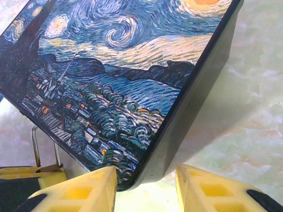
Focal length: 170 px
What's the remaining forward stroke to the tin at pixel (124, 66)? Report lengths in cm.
approximately 6.3 centimetres
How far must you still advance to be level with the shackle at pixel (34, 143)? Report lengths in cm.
approximately 13.2 centimetres
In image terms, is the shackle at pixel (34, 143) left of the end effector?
yep
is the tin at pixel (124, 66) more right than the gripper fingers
nope
